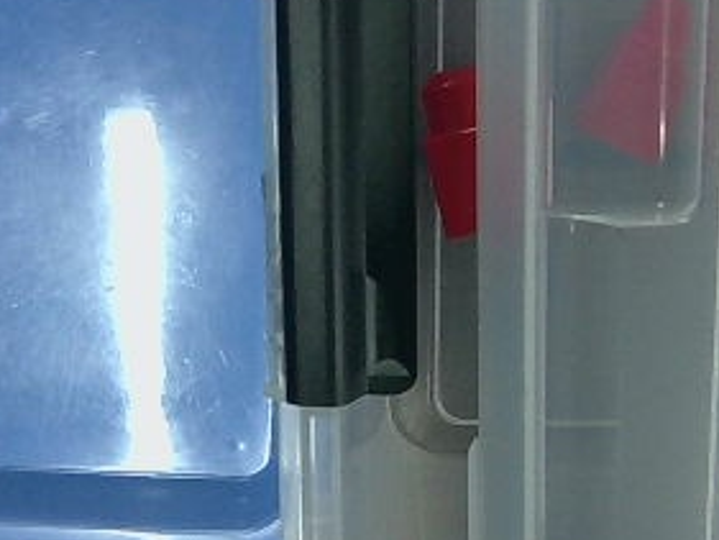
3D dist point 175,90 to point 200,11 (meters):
0.031
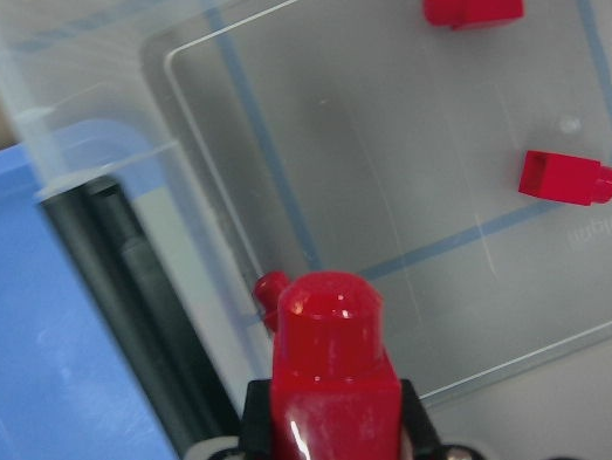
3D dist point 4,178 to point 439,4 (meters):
0.312
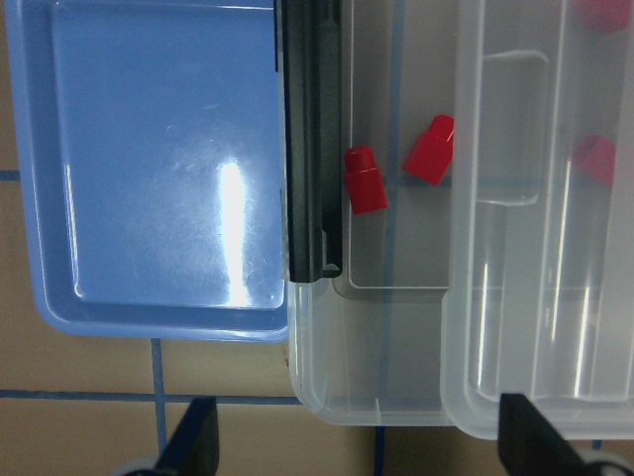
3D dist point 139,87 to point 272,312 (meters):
0.248
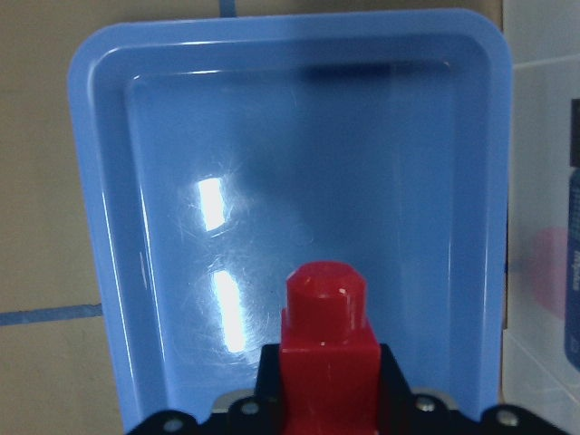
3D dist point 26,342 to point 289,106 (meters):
0.250
